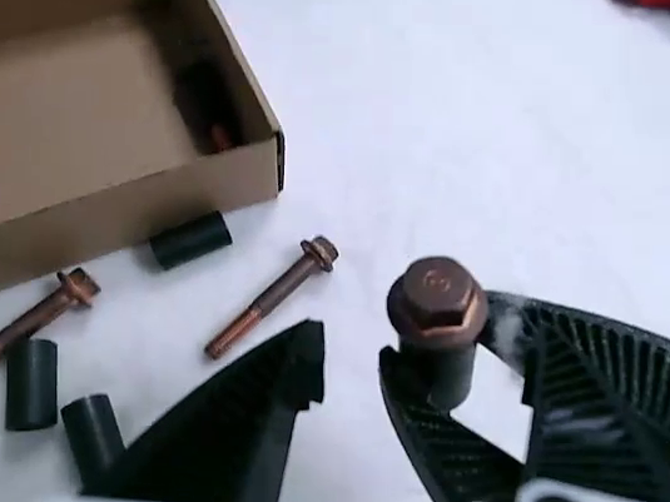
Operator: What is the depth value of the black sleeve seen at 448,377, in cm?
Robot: 12.9 cm
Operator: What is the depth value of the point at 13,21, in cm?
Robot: 30.6 cm
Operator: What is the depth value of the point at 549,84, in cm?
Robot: 33.5 cm
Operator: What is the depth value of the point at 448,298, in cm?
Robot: 11.4 cm
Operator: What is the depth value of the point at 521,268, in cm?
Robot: 28.3 cm
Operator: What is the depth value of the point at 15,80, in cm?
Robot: 30.0 cm
